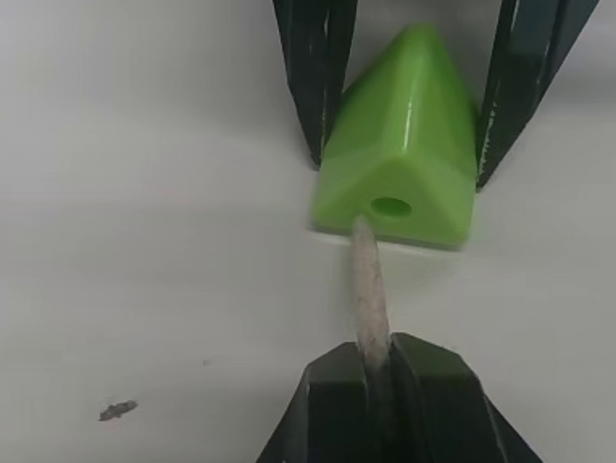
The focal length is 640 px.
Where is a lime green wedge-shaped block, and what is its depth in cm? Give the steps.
Pixel: (400, 157)
Edge pixels: (388, 237), (418, 26)
Size in the image = √((418 − 388)² + (237 − 26)²) = 213 px
Actual size ≈ 3.9 cm
Depth = focal length × actual size / size in the image = 640 × 3.9 / 213 = 11.7 cm
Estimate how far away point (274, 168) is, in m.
0.134
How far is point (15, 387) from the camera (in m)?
0.122
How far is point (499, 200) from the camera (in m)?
0.129
